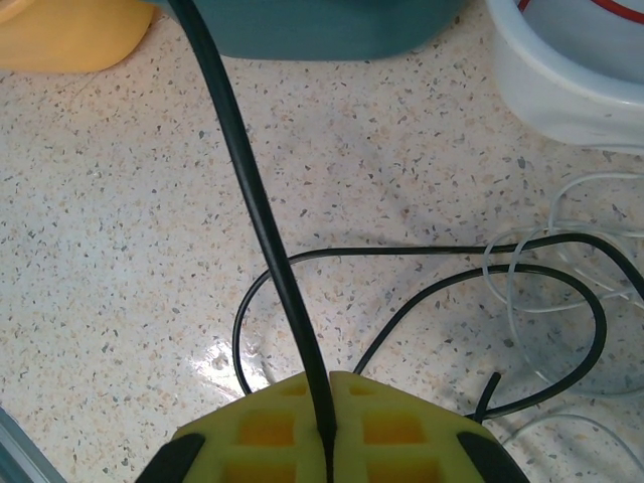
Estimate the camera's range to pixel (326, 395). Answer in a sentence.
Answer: From the lens, pixel (326, 395) is about 0.066 metres away.
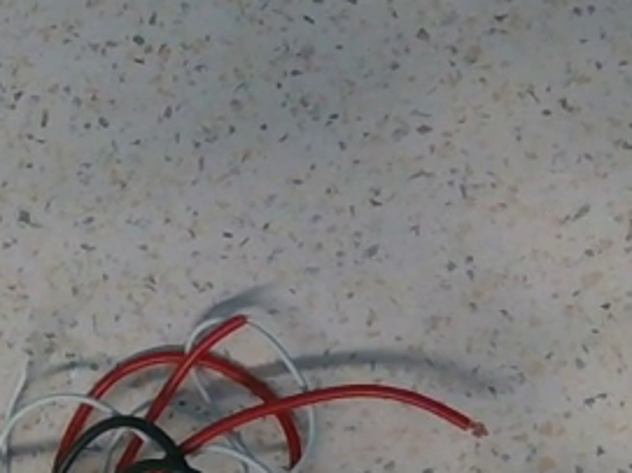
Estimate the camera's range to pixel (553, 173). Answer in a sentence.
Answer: From the lens, pixel (553, 173) is about 0.235 metres away.
